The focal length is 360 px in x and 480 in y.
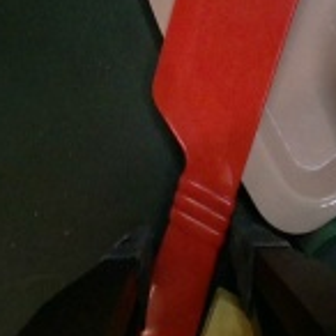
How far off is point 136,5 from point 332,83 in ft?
0.253

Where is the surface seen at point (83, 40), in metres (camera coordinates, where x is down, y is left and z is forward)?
(-0.037, 0.033, 0.144)

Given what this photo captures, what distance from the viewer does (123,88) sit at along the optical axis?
0.473ft

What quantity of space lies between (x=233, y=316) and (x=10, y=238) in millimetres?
95

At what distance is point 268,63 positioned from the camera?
0.127 m

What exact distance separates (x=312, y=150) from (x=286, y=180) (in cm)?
1.3

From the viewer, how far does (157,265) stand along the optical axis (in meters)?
0.137

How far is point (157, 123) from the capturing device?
144 mm

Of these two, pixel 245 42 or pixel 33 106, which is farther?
pixel 33 106

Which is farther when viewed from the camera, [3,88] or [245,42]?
[3,88]

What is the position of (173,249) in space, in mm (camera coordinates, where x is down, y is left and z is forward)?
(23, -2, 136)

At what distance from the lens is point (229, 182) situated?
5.19 inches

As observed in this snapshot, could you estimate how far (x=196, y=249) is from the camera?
0.443ft

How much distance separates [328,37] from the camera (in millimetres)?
134

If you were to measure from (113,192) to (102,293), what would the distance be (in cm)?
5.8

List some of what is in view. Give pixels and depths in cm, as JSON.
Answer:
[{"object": "red knife handle", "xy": [187, 249], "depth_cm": 13.5}]

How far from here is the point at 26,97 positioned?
0.148 metres
